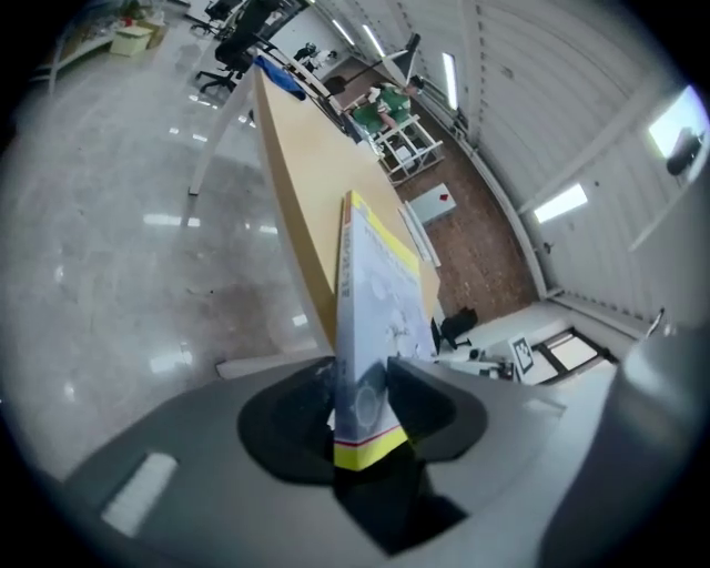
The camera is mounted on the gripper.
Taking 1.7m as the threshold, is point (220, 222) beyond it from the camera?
no
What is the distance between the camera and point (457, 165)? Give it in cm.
Close to 312.7cm.
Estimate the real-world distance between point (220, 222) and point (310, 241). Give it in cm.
96.6cm or so.
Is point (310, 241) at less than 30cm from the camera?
yes
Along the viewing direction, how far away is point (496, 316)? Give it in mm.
About 2999mm.
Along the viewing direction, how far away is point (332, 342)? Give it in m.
0.124m, roughly.
